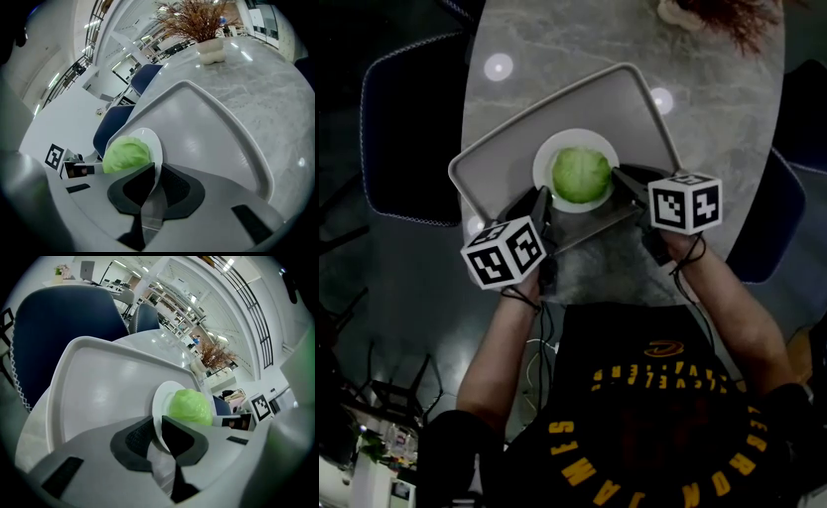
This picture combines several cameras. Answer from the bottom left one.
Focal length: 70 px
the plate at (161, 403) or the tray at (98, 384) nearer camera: the tray
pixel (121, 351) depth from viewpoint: 12.8 centimetres
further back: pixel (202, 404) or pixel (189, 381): pixel (189, 381)
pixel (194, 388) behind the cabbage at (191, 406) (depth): 17.2 centimetres
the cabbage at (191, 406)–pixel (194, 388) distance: 19.9 centimetres
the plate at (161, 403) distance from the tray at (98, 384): 10.3 centimetres
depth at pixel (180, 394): 13.2 centimetres
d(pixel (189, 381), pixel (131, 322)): 44.3 centimetres
